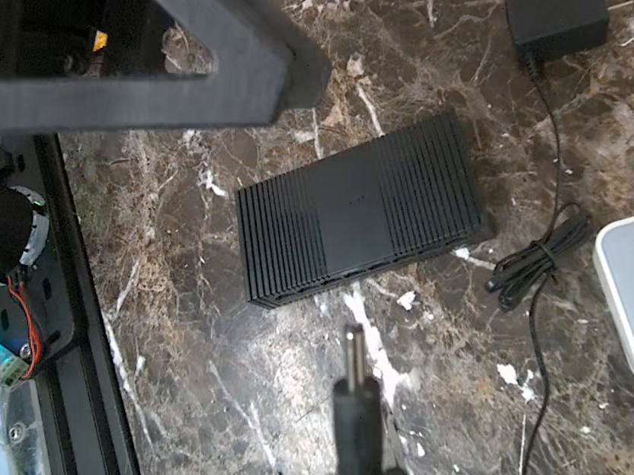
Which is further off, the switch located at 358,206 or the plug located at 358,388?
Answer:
The switch
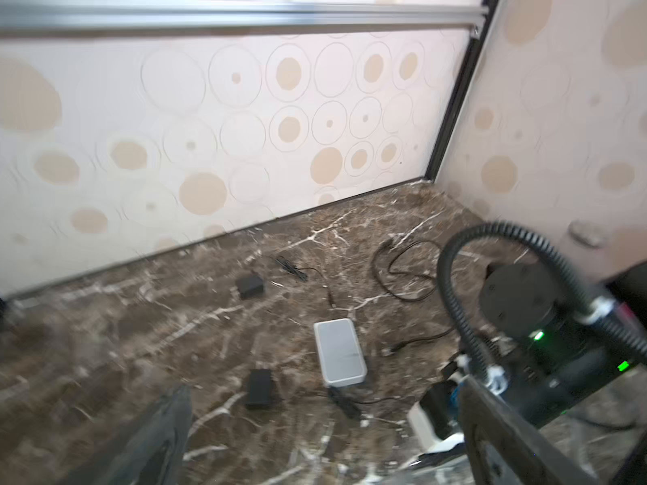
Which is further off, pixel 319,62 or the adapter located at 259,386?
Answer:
Pixel 319,62
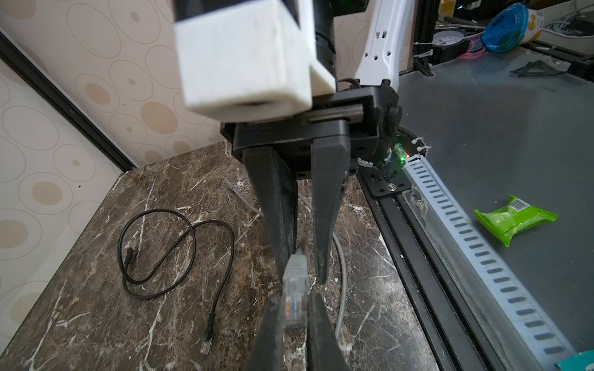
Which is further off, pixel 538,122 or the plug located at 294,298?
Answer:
Pixel 538,122
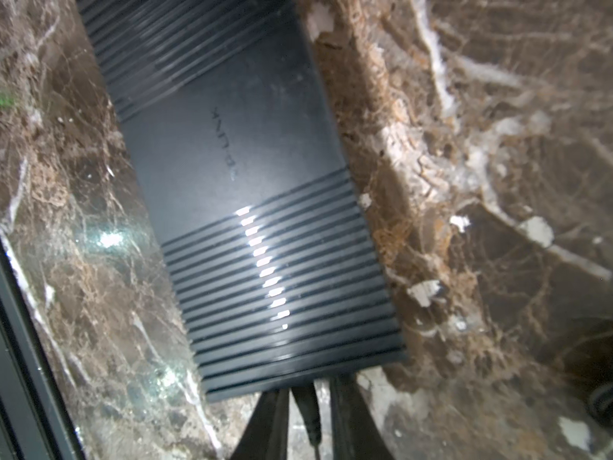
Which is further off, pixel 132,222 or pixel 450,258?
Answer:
Pixel 132,222
